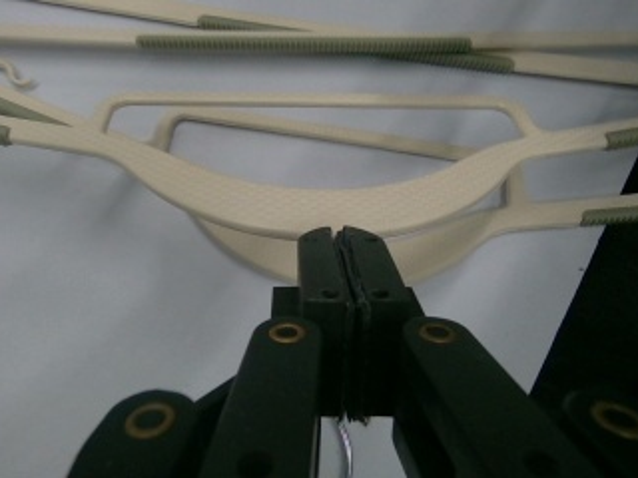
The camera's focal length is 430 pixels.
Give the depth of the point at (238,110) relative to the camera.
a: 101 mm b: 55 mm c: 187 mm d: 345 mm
c
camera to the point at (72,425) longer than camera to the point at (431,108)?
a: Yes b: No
b
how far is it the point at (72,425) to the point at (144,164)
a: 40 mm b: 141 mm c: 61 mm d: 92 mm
d
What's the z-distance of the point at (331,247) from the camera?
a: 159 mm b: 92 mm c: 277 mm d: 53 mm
b
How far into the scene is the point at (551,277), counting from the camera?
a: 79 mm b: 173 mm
b
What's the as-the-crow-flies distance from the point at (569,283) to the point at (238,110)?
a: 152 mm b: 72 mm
a
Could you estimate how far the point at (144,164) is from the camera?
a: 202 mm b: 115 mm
b
